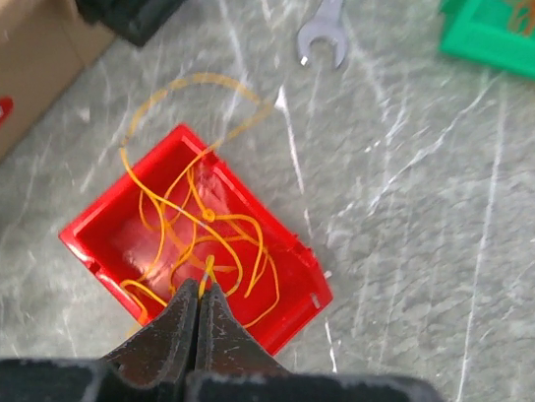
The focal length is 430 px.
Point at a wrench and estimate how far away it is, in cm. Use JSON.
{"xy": [323, 27], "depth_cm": 39.0}
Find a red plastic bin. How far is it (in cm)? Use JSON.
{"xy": [105, 236], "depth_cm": 34.3}
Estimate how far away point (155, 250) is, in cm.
36.9
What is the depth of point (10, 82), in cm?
28.9
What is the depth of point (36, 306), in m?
0.364
